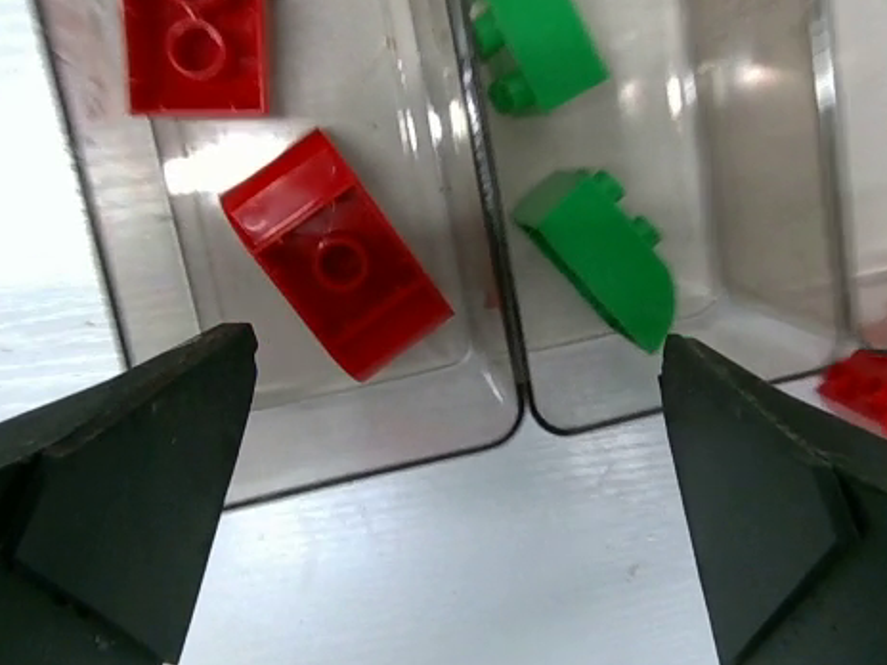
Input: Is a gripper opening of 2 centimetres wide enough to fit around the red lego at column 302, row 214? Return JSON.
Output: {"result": false}
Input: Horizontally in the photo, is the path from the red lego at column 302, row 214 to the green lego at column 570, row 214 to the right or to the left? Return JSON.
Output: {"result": "right"}
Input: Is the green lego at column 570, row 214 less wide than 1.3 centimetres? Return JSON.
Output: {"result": false}
